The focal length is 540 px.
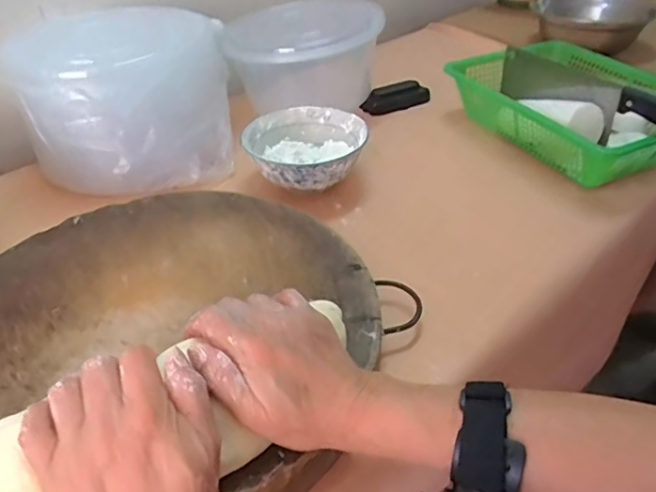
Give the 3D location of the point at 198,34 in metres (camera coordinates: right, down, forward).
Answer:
(-0.157, -0.258, 0.664)

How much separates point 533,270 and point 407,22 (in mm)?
1299

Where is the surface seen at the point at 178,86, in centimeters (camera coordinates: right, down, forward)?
(-17.8, -18.9, 64.6)

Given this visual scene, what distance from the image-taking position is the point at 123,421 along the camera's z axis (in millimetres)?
284

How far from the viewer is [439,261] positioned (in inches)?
24.72

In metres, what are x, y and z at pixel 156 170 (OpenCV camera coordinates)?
(-0.199, -0.088, 0.631)

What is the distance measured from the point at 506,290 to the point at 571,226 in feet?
0.325

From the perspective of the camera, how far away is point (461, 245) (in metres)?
0.611

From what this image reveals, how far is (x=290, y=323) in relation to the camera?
13.46 inches

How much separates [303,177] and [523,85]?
1.255 ft

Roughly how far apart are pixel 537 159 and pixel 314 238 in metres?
0.355

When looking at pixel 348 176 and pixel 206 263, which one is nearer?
pixel 206 263

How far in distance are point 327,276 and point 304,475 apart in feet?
0.585

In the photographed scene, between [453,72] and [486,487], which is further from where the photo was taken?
[453,72]

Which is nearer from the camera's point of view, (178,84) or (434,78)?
(178,84)

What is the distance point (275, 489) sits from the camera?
0.332 meters

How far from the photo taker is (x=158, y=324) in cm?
43.5

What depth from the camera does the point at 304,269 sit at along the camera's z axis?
48.5 cm

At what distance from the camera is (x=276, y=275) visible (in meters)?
0.481

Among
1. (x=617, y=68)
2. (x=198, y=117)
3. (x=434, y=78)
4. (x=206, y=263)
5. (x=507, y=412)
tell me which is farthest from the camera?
(x=434, y=78)

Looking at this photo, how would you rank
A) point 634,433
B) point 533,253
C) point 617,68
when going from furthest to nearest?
1. point 617,68
2. point 533,253
3. point 634,433

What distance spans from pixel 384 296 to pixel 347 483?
0.183 metres

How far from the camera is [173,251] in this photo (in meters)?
0.517
